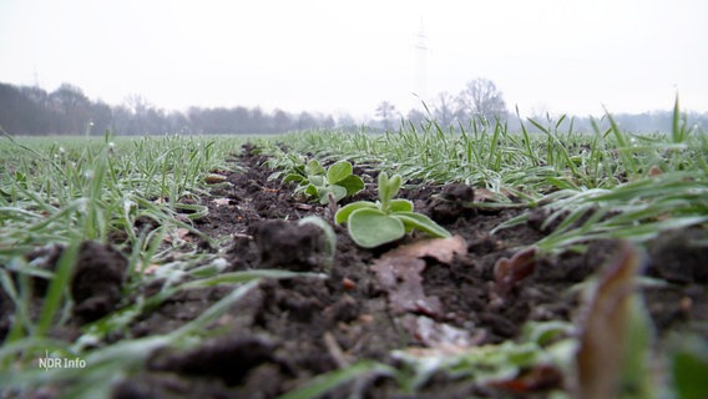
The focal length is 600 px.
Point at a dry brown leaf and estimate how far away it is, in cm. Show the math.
Pixel: (433, 248)
Edge pixels: (383, 256), (466, 246)
Apparent size = √((466 − 383)² + (256 − 246)²) = 84 px
Physical size ≈ 4.4 cm
Distance = focal length × physical size / apparent size = 600 × 4.4 / 84 = 31.4 cm
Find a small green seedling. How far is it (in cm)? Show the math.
Pixel: (385, 217)
Edge pixels: (334, 216), (449, 233)
Apparent size = √((449 − 334)² + (233 − 216)²) = 116 px
Physical size ≈ 6.4 cm
Distance = focal length × physical size / apparent size = 600 × 6.4 / 116 = 33.1 cm
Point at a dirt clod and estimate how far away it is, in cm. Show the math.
Pixel: (289, 245)
Edge pixels: (253, 238), (324, 252)
Apparent size = √((324 − 253)² + (252 − 238)²) = 72 px
Physical size ≈ 3.3 cm
Distance = focal length × physical size / apparent size = 600 × 3.3 / 72 = 27.5 cm
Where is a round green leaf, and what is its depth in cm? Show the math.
Pixel: (373, 227)
Edge pixels: (347, 225), (404, 231)
Apparent size = √((404 − 347)² + (231 − 225)²) = 57 px
Physical size ≈ 3.1 cm
Distance = focal length × physical size / apparent size = 600 × 3.1 / 57 = 32.6 cm
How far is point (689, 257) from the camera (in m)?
0.23
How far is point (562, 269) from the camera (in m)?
0.25
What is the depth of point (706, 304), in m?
0.21
